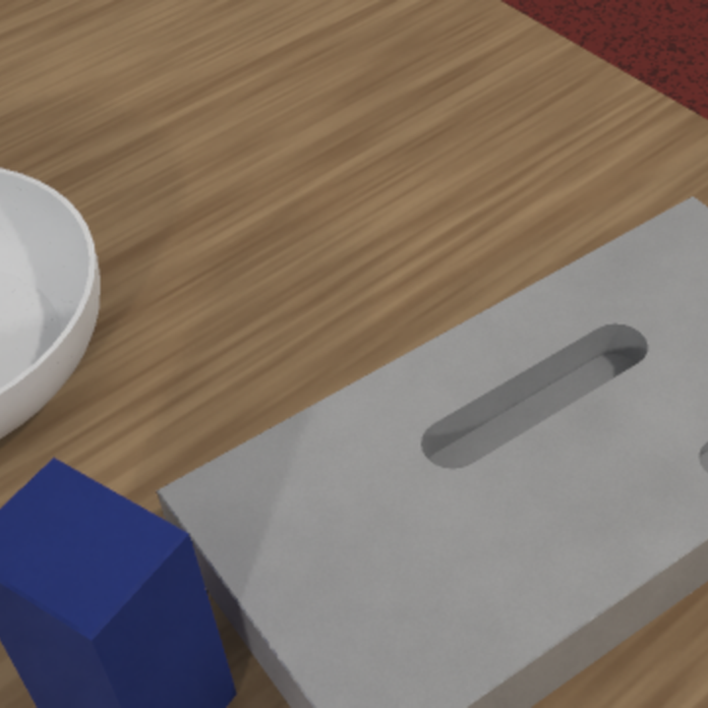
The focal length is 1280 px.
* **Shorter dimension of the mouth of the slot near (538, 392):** 1.9 centimetres
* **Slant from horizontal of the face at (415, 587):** 0°
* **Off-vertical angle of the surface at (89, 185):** 90°
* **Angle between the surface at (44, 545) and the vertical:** 90°
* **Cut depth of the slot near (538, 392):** 1.4 centimetres
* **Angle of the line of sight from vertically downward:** 43°
